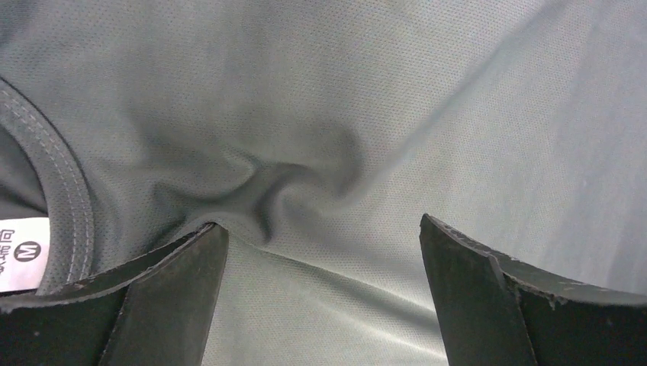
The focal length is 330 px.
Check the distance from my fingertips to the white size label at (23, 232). 0.123 m
